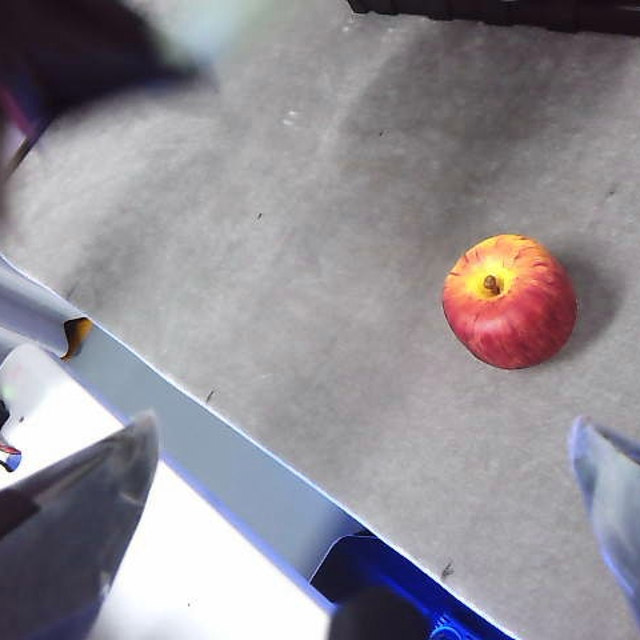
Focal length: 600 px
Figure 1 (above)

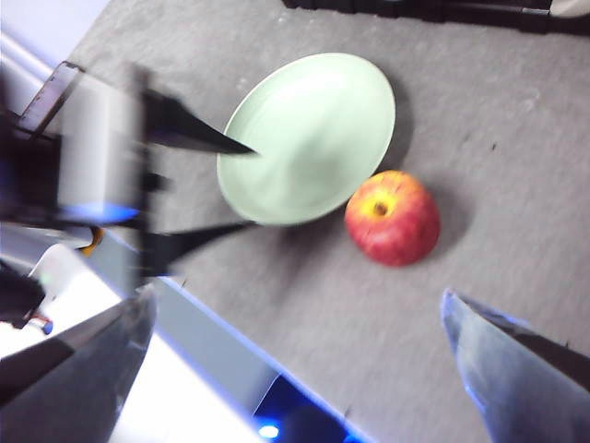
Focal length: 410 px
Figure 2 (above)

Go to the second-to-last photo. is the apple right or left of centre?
Right
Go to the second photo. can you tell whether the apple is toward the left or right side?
Right
